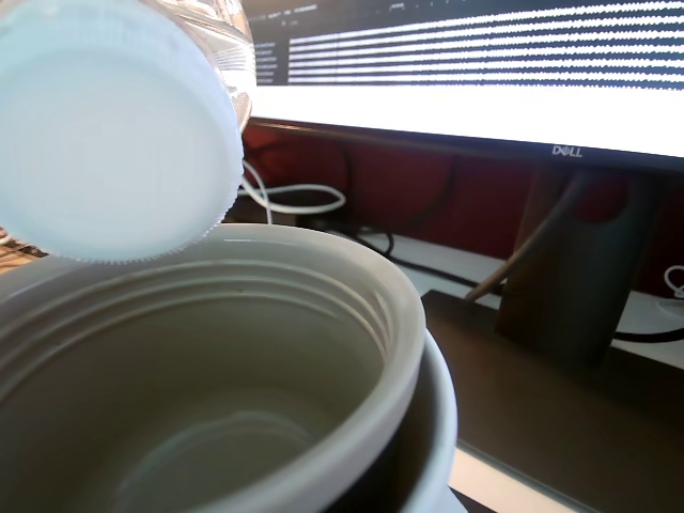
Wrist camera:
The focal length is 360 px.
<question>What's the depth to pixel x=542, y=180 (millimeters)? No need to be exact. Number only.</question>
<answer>241</answer>
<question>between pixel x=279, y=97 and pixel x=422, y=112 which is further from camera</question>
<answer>pixel x=279, y=97</answer>
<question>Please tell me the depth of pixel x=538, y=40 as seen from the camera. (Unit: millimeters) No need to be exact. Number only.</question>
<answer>170</answer>
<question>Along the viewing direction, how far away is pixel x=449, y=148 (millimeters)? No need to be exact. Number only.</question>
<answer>214</answer>
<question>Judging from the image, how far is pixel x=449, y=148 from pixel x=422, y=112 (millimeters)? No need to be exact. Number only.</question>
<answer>28</answer>
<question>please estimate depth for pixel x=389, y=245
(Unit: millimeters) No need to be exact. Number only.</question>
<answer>485</answer>
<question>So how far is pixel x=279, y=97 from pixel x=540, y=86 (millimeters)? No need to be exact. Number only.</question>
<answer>207</answer>
